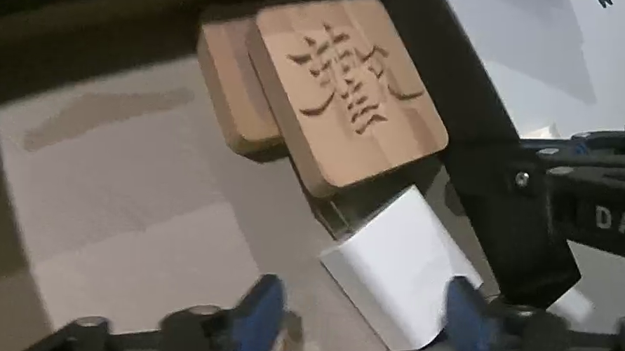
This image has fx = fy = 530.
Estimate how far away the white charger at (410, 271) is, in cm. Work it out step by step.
Real size ~ 4.7 cm
Opposite edges: (358, 310), (453, 240)
Apparent size = sqrt((453 - 358)**2 + (310 - 240)**2) = 118 px
Distance from the camera = focal length * real size / apparent size = 530 * 4.7 / 118 = 21.1 cm
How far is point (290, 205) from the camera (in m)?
0.21
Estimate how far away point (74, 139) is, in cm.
17.3
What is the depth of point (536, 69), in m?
0.33
